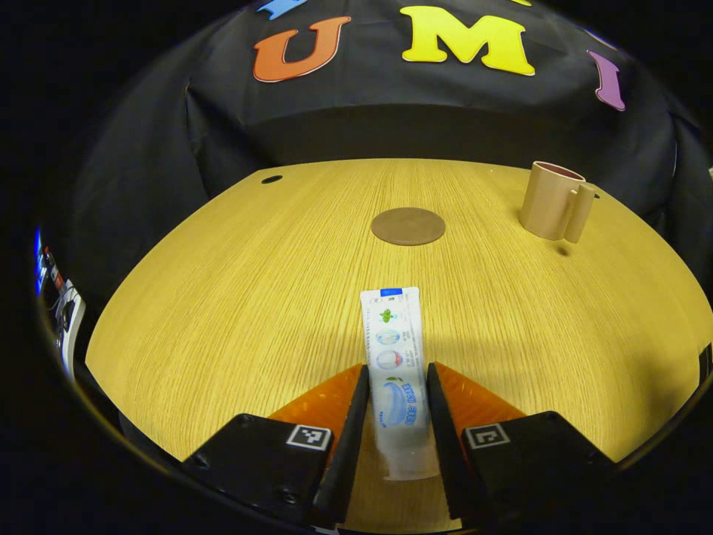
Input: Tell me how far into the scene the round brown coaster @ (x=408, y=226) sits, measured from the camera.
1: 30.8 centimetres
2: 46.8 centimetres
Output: 1
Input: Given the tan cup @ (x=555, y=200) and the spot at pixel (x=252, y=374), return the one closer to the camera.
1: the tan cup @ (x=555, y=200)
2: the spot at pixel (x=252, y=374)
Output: 2
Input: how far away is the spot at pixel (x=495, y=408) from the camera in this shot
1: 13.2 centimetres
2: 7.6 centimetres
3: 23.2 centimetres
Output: 2
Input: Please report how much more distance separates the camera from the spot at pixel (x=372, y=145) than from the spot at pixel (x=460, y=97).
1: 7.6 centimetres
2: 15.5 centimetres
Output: 2
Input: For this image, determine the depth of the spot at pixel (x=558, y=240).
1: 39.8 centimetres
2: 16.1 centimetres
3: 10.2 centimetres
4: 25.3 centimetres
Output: 4
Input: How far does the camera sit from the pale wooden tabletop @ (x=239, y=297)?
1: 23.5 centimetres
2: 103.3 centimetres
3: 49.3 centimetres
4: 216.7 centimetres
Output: 1
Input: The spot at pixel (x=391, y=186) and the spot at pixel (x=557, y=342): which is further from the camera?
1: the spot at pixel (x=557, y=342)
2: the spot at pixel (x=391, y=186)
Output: 2
